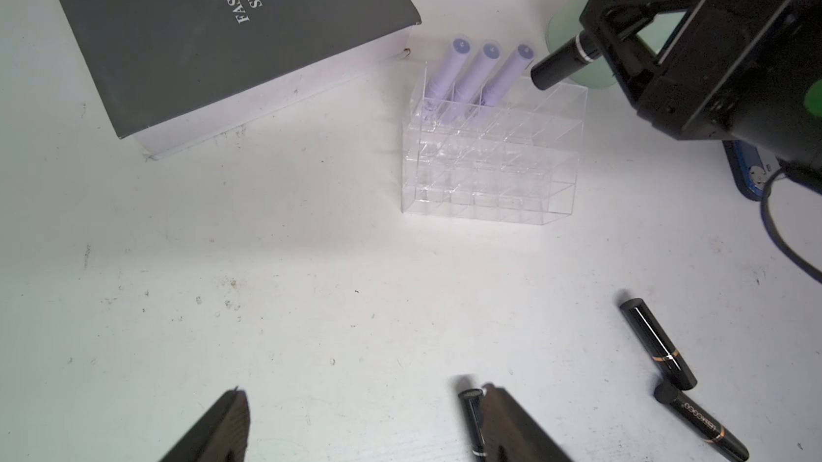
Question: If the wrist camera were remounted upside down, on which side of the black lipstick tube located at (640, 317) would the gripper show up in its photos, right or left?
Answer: right

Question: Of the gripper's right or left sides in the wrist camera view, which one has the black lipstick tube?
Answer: right

